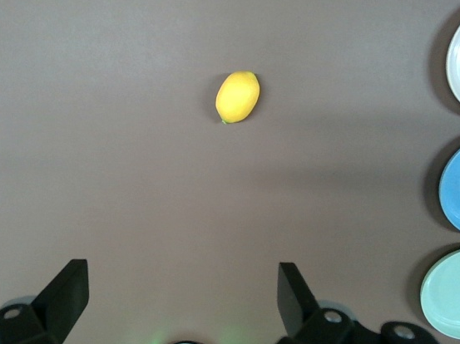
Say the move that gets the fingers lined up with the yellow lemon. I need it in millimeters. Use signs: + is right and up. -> (62, 125)
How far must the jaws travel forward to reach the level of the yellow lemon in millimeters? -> 354
